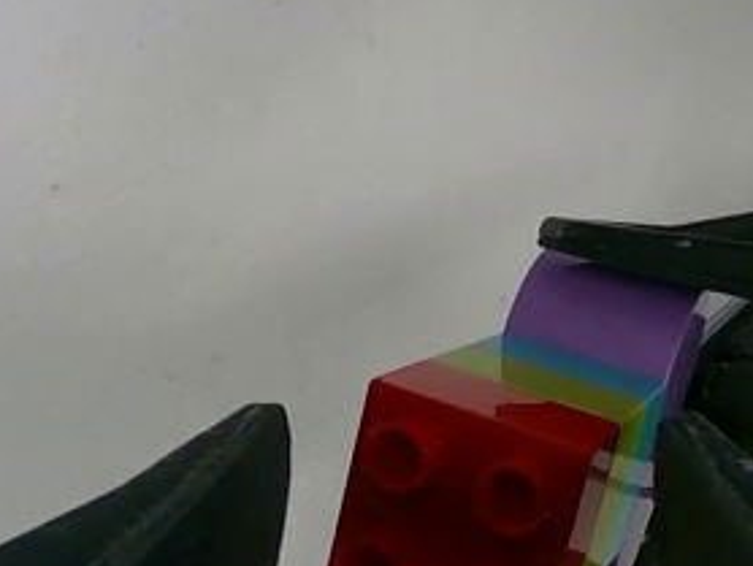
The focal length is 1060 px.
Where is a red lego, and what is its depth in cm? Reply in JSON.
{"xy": [475, 483], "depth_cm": 13.4}
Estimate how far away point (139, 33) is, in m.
0.319
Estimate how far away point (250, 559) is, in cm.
12.9
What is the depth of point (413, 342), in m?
0.428
